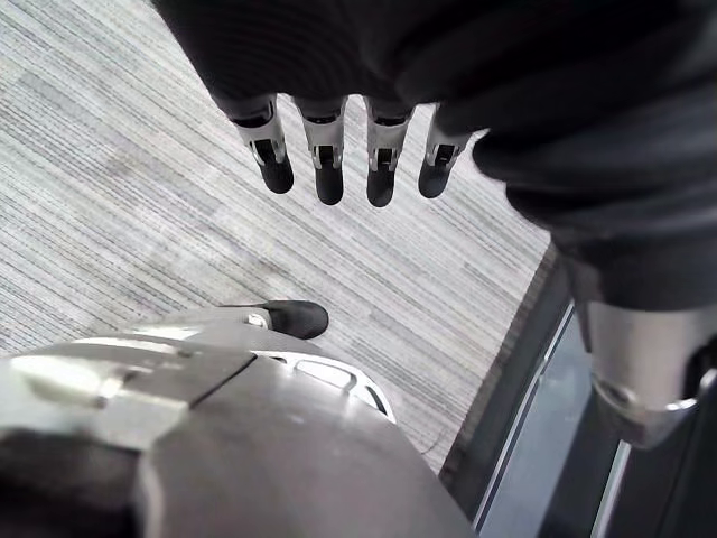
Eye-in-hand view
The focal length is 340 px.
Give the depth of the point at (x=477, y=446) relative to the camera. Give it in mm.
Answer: Close to 579 millimetres.
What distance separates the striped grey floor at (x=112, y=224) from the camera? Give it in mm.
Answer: Looks like 530 millimetres.
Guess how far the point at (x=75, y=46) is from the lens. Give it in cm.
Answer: The camera is 54.3 centimetres from the point at (x=75, y=46).
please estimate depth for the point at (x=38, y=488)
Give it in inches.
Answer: Close to 3.4 inches.
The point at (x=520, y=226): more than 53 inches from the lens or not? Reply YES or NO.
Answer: NO
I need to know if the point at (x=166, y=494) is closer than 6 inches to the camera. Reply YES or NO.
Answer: YES
